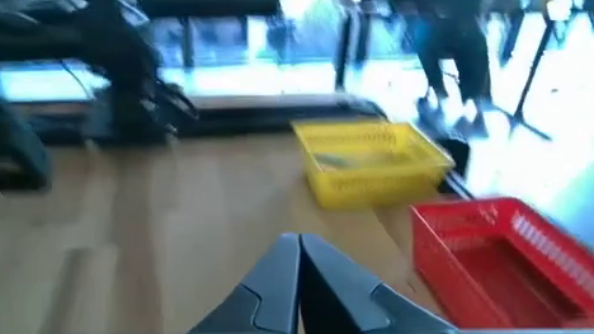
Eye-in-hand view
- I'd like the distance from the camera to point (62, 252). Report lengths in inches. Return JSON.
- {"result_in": 14}
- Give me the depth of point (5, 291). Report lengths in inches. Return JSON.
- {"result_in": 12}
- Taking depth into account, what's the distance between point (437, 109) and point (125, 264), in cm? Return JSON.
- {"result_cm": 306}
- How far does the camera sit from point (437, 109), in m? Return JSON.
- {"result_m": 3.14}
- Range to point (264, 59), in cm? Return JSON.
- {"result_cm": 359}
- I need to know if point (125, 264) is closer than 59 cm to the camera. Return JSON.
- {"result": true}
